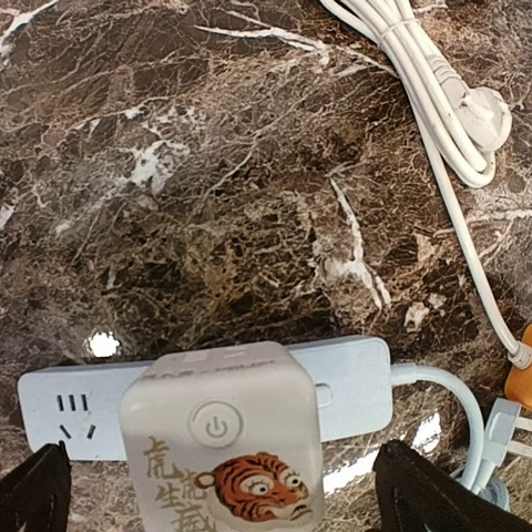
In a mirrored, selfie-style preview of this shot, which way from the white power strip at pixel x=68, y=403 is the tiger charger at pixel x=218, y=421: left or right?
Left

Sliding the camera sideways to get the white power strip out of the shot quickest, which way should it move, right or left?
Right

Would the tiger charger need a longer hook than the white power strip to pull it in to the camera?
No

